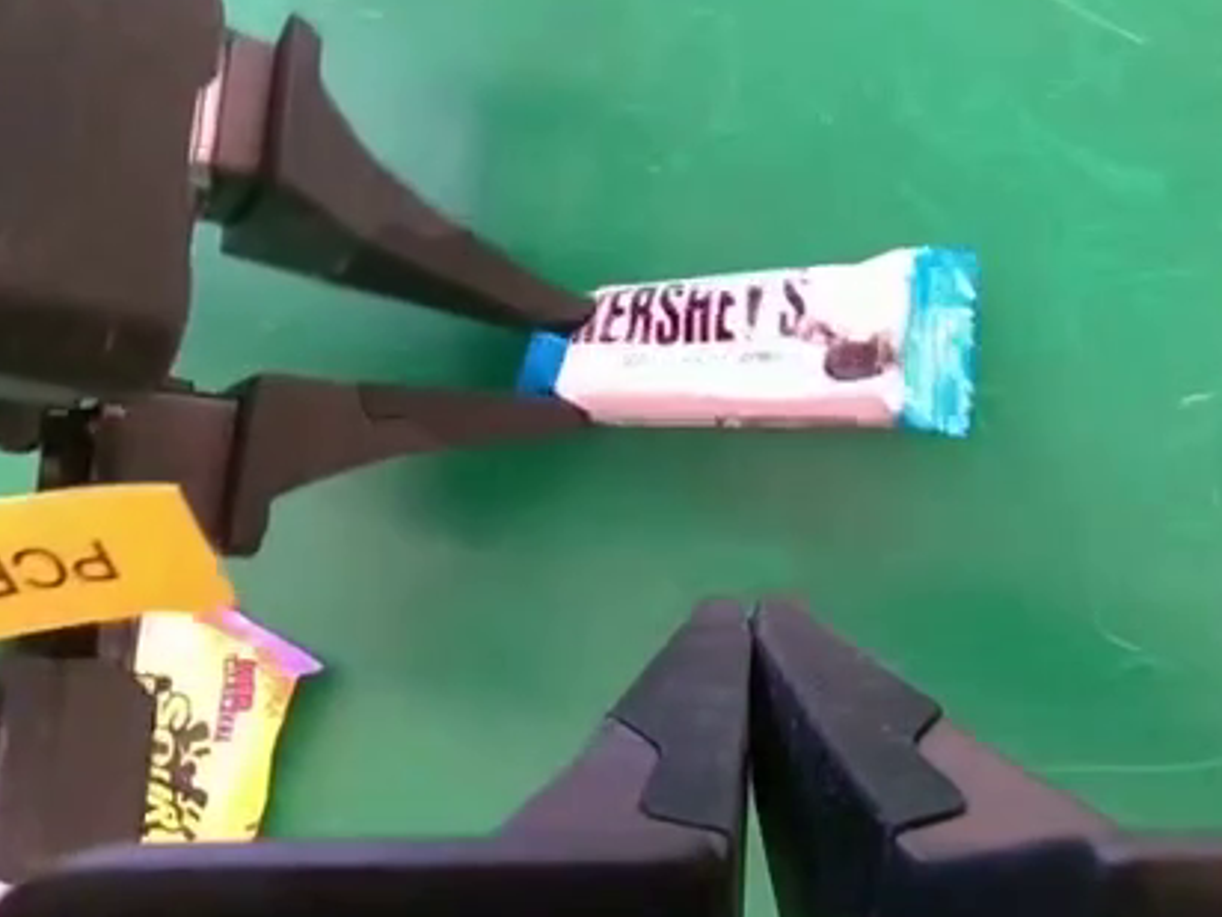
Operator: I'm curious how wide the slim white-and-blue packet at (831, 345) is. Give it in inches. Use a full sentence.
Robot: To grasp the slim white-and-blue packet at (831, 345), the gripper must open about 1.2 in.
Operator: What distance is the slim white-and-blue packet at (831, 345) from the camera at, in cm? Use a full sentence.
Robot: From where the picture was taken, the slim white-and-blue packet at (831, 345) is about 18.2 cm away.
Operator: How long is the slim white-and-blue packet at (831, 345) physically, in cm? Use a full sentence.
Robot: Based on the photo, the length of the slim white-and-blue packet at (831, 345) is estimated at 8.0 cm.
